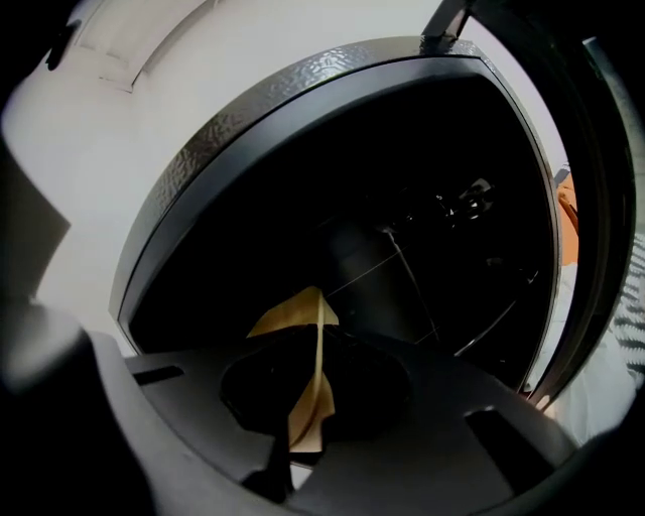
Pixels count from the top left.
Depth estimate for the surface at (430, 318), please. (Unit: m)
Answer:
About 0.366 meters
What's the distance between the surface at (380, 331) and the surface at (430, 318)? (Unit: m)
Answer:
About 0.156 meters
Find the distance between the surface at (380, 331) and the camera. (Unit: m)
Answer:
About 0.374 meters
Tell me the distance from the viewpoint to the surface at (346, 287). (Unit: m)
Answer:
About 0.366 meters
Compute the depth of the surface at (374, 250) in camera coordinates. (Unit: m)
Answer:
About 0.349 meters
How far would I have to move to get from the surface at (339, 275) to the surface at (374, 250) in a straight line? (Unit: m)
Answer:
About 0.103 meters
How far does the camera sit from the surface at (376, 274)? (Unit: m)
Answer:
About 0.357 meters
